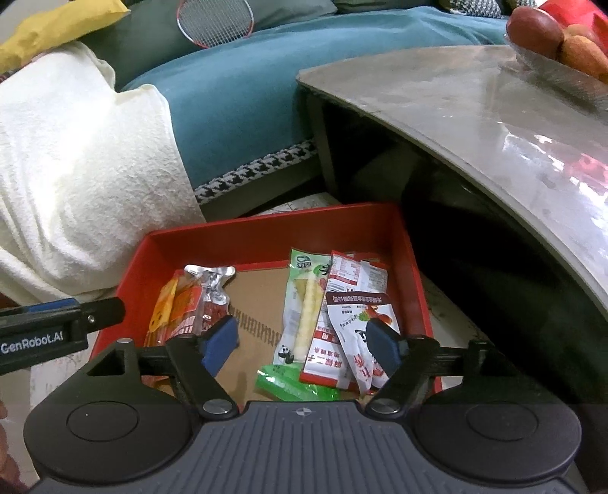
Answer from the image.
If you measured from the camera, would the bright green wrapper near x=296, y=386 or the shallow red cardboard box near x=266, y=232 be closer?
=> bright green wrapper
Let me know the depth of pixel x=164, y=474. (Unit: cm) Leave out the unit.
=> 3
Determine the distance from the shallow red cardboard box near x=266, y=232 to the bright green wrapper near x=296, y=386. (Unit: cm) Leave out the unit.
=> 15
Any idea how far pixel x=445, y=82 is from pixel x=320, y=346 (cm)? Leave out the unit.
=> 26
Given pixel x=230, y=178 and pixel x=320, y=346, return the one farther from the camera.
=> pixel x=230, y=178
